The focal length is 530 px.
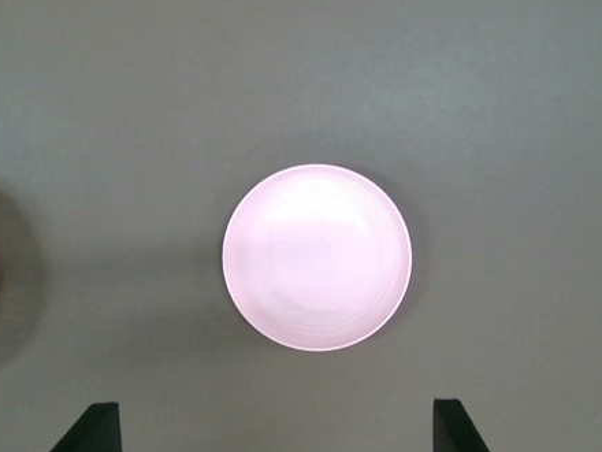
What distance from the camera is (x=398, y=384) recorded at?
0.588 m

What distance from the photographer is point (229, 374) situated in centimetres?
59.9

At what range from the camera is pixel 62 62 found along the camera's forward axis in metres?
0.568

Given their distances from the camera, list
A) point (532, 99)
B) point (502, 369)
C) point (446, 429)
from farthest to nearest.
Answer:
point (502, 369) > point (532, 99) > point (446, 429)

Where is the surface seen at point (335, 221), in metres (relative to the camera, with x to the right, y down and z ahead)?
(0.037, -0.005, 0.564)

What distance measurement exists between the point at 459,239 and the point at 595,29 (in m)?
0.256

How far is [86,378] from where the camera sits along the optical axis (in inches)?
24.04

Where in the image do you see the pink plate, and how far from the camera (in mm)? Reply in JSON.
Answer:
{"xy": [316, 258], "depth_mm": 570}

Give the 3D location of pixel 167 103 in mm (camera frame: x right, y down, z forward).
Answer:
(-142, -131, 567)

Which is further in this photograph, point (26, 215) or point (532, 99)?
point (26, 215)

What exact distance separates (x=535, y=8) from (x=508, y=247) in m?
0.248

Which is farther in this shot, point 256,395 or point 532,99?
point 256,395

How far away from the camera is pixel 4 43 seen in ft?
1.870

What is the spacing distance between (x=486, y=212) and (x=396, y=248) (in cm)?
10.5

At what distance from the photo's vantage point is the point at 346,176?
54.6cm

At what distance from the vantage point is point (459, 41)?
0.540 m

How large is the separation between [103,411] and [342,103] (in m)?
0.459

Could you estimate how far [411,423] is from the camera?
0.593 meters
